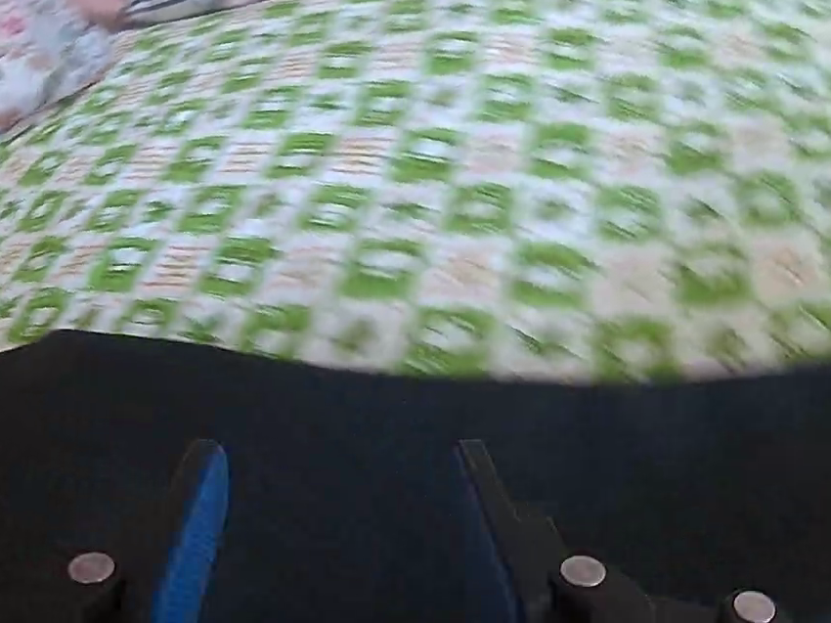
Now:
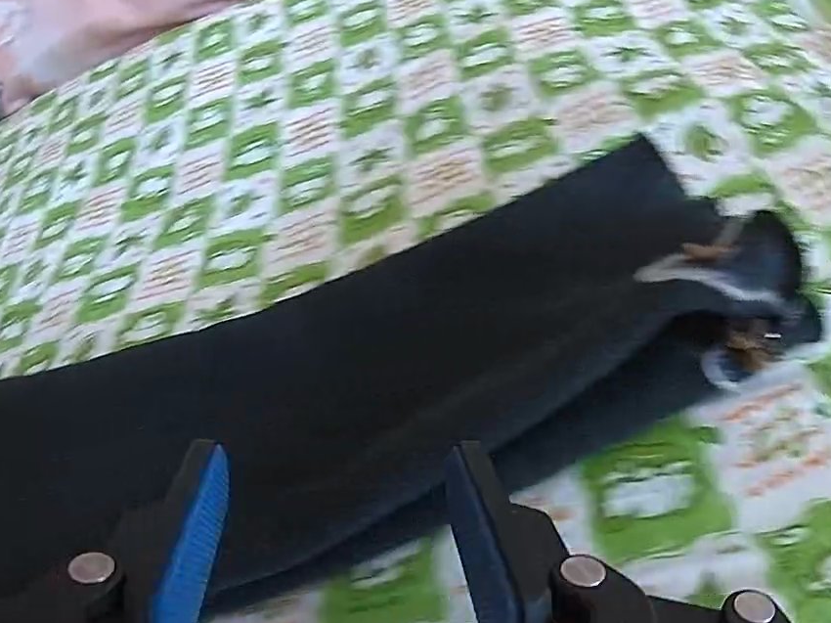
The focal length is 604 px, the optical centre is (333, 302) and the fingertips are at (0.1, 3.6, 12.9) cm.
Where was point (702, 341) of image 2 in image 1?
out of view
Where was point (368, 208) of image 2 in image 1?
[710, 275]
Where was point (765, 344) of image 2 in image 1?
out of view
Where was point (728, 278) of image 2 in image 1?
out of view
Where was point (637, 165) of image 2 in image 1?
out of view
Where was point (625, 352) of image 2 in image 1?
out of view
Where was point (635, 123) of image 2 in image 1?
out of view
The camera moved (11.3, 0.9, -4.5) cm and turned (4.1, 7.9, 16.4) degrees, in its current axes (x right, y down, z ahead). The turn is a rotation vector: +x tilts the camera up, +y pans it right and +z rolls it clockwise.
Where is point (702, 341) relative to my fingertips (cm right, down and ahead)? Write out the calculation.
Same point in image 1: out of view, so can't triangulate
Depth by eye ≈ 15.6 cm
Right of the camera ≈ 11.0 cm
Down from the camera ≈ 1.2 cm
Offset = (right, down, depth) - fingertips = (11.0, 1.2, 15.6) - (0.1, 3.6, 12.9) = (10.9, -2.4, 2.7) cm
Between the fingers? no
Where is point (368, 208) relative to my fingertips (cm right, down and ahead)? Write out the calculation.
Same point in image 1: (710, 275)
Lens distortion: too large to triangulate
Depth by eye ≈ 30.3 cm
Right of the camera = (x - centre x) × depth / focal length = (368 - 333) × 30.3 / 604 = 1.8 cm
Down from the camera = (y - centre y) × depth / focal length = (208 - 302) × 30.3 / 604 = -4.7 cm
Offset = (right, down, depth) - fingertips = (1.8, -4.7, 30.3) - (0.1, 3.6, 12.9) = (1.7, -8.3, 17.4) cm
Between the fingers? no
